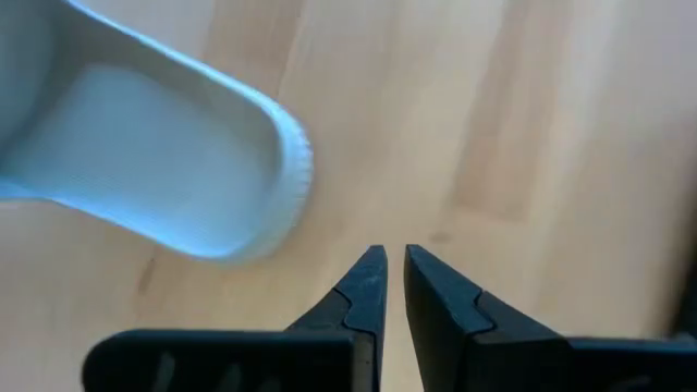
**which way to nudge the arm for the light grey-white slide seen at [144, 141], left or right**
Left, judging by the image.

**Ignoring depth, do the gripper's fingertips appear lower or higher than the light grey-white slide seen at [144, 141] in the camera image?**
In the camera image, the gripper's fingertips appear lower than the light grey-white slide seen at [144, 141].

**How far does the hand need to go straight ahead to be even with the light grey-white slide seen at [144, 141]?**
The light grey-white slide seen at [144, 141]: 84mm.

